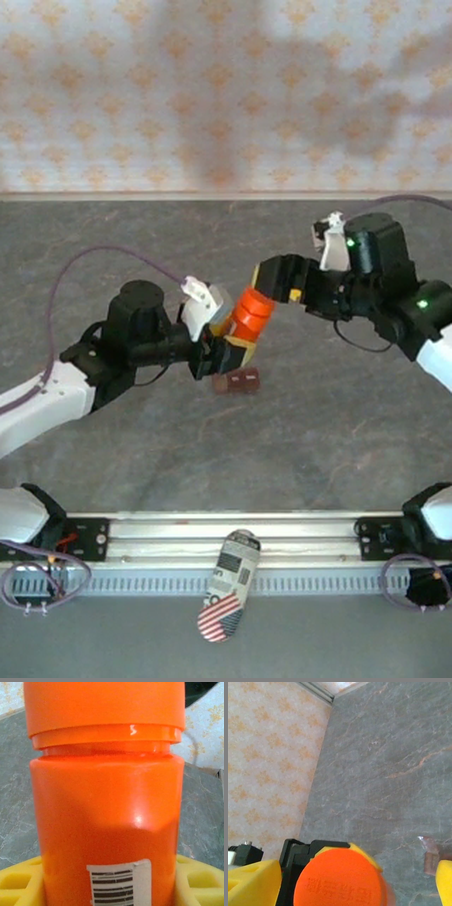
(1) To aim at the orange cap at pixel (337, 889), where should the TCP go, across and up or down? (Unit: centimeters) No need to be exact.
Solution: left: 1 and down: 2
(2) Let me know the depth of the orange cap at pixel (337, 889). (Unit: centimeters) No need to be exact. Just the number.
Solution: 11
